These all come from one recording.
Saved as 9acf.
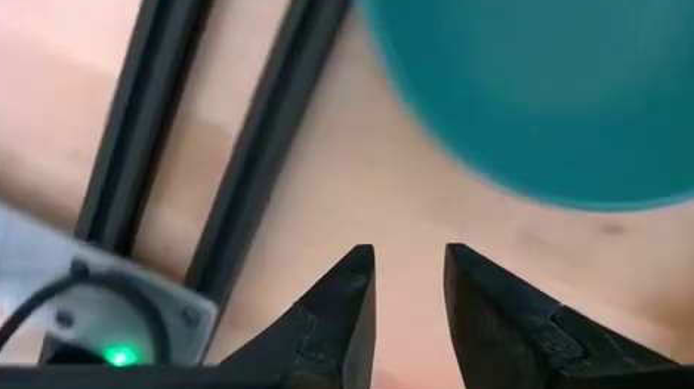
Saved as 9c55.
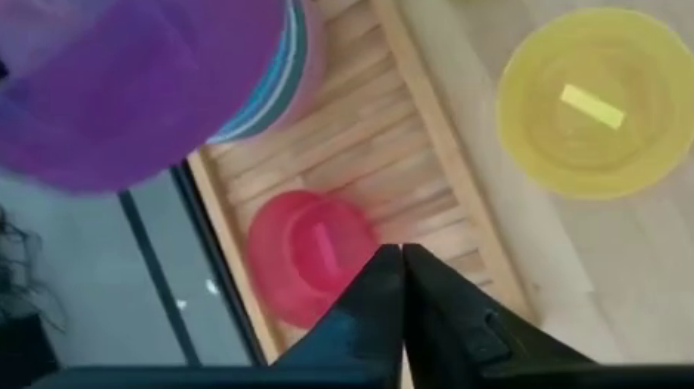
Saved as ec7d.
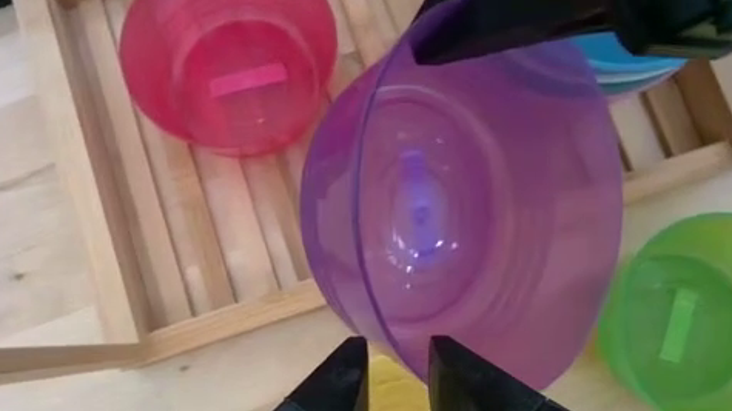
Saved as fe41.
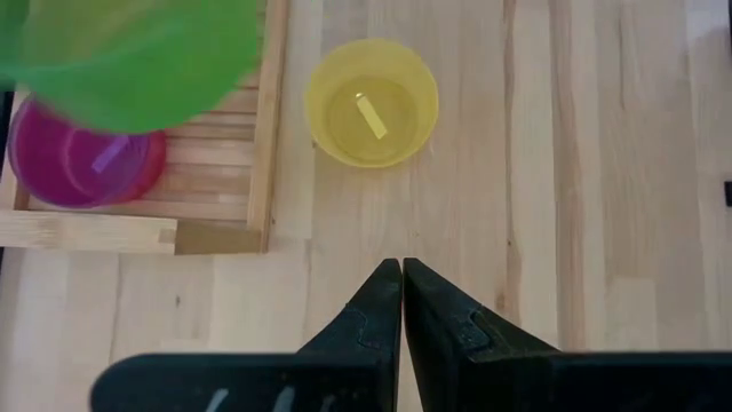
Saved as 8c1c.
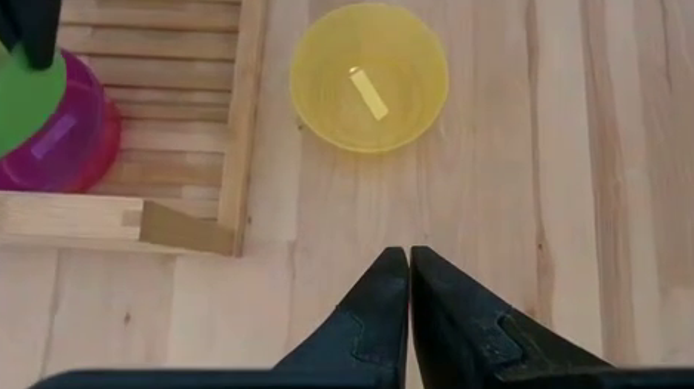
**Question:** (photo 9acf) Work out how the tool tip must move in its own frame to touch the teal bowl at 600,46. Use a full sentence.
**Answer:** The arm brings its fingertips to the teal bowl at 600,46 by translating the gripper 3.2 inches to the right, 1.6 inches up and 3.9 inches forward.

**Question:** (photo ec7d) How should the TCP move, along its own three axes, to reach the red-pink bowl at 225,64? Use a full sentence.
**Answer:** Getting the fingertips onto the red-pink bowl at 225,64 requires moving 3.7 inches to the left, 2.9 inches up and 9.6 inches forward.

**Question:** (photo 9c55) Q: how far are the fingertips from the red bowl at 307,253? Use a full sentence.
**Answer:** The separation between the fingertips and the red bowl at 307,253 measures 13.6 inches.

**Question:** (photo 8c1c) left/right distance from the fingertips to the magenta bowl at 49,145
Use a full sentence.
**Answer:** The sideways correction needed to align the end effector with the magenta bowl at 49,145 is 9.8 inches to the left.

